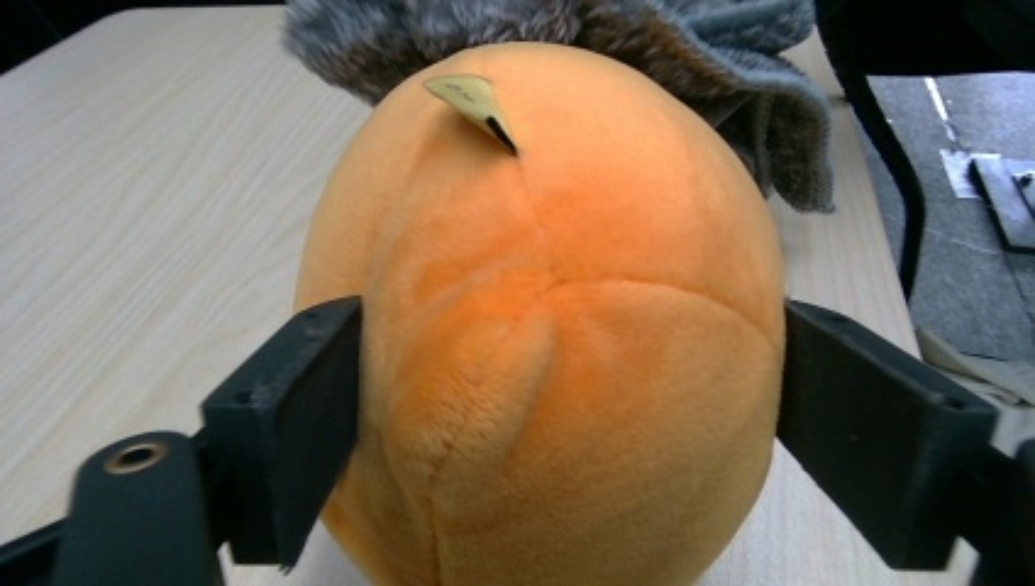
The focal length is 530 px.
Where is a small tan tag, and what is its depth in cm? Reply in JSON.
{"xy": [465, 91], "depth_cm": 7.8}
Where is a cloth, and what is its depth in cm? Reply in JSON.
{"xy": [701, 45], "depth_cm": 13.2}
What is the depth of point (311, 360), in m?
0.069
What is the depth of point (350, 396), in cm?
8.0
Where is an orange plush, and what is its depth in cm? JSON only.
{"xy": [562, 269], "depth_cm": 7.2}
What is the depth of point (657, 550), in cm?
7.5
